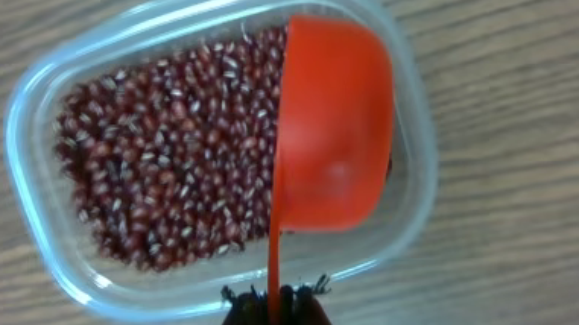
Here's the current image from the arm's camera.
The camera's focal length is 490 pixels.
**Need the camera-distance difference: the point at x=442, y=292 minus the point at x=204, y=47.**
approx. 5.9 cm

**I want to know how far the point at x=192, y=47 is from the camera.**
approx. 20.6 cm

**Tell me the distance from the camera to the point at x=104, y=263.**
approx. 21.0 cm

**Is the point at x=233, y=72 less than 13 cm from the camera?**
no

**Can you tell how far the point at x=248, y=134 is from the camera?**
approx. 21.9 cm

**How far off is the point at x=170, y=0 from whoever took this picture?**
approx. 17.6 cm

